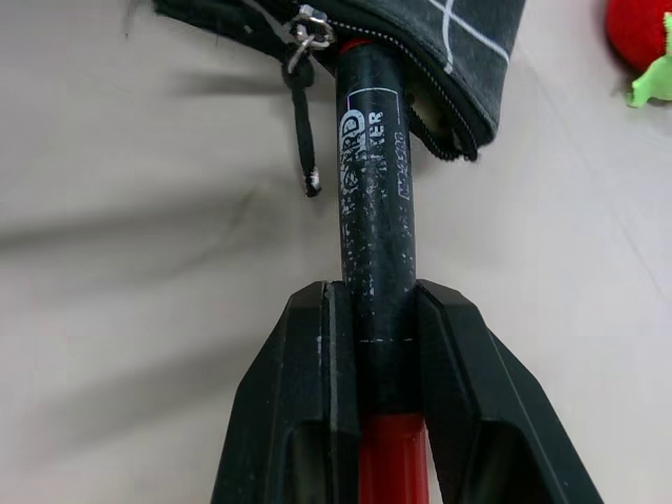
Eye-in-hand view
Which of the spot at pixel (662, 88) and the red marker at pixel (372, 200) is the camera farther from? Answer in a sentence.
Of the pair the spot at pixel (662, 88) and the red marker at pixel (372, 200), the one farther out is the spot at pixel (662, 88).
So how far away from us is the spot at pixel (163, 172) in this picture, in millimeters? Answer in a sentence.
The distance from the camera to the spot at pixel (163, 172) is 116 millimeters.
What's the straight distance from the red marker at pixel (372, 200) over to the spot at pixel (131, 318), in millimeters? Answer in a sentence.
The red marker at pixel (372, 200) and the spot at pixel (131, 318) sit about 66 millimeters from each other.
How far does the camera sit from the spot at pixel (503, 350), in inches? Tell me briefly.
The spot at pixel (503, 350) sits 2.7 inches from the camera.
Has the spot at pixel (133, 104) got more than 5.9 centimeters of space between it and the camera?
yes
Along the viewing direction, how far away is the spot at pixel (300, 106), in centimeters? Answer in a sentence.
Relative to the camera, the spot at pixel (300, 106) sits at a depth of 13.0 centimeters.
